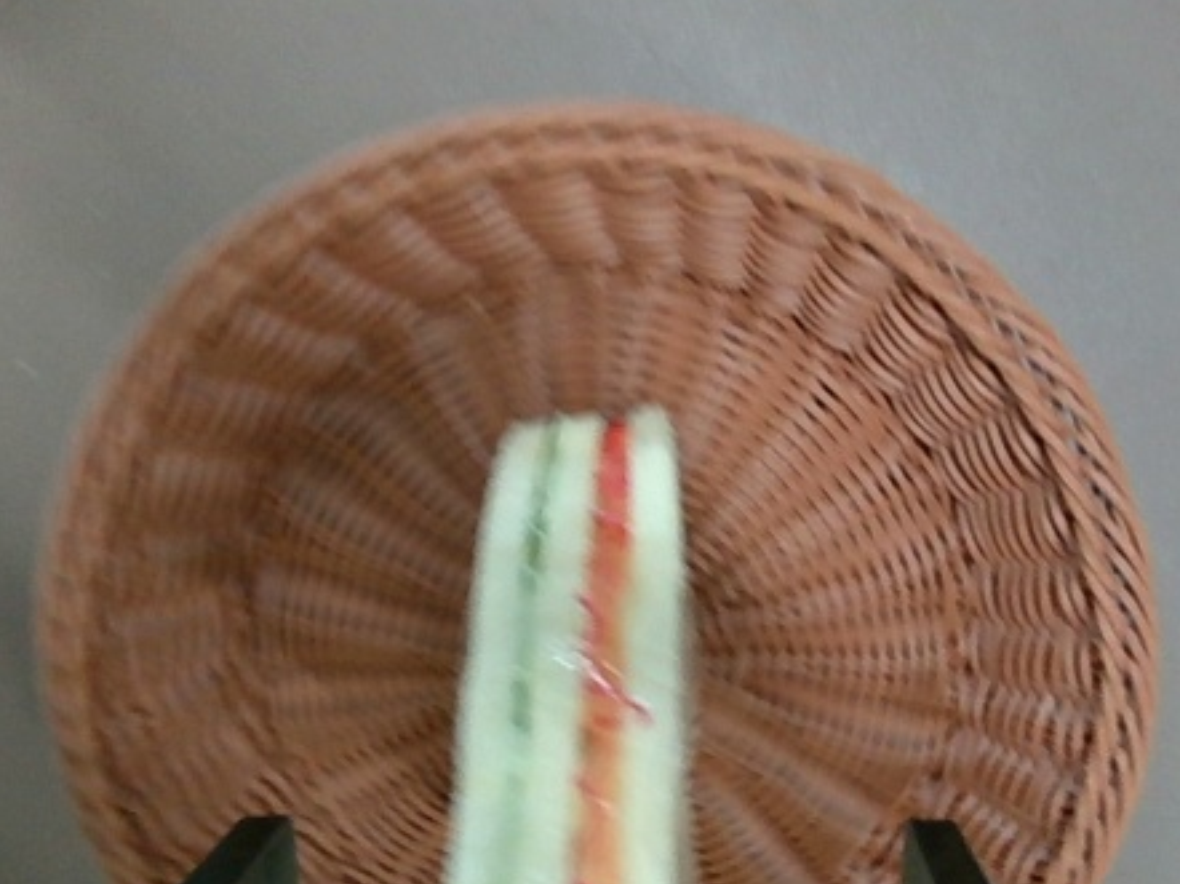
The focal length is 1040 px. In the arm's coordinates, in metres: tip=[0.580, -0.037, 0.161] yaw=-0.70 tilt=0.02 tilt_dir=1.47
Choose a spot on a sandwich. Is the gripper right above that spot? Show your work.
Sandwich: at (572, 746)
Spot straight below the gripper: (633, 685)
Offset right in the picture ≈ -0.013 m
Offset up in the picture ≈ -0.010 m
Picture right, in the arm's axes = (cos(yaw), sin(yaw)) = (cos(-0.70), sin(-0.70)) = (0.765, -0.644)
Picture up, in the arm's axes = (-sin(yaw), cos(yaw)) = (0.644, 0.765)
Move = offset right × picture right + offset up × picture up = -0.013 × (0.765, -0.644) + (-0.010) × (0.644, 0.765) = (-0.016, 0.001) m
New position = tip + move = (0.580, -0.037) + (-0.016, 0.001) = (0.564, -0.036) m
Distance to move = √((-0.016)² + 0.001²) = 0.016 m
Lined up (within 0.02 m)? 0.016 < 0.02, so yes
